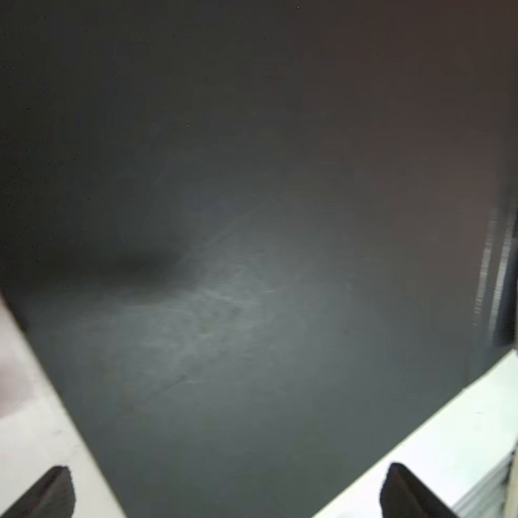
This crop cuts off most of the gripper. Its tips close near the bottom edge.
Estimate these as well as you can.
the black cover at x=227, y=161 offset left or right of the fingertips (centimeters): 0.4 right
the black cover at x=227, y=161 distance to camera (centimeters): 11.0
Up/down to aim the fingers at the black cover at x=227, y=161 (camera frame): up
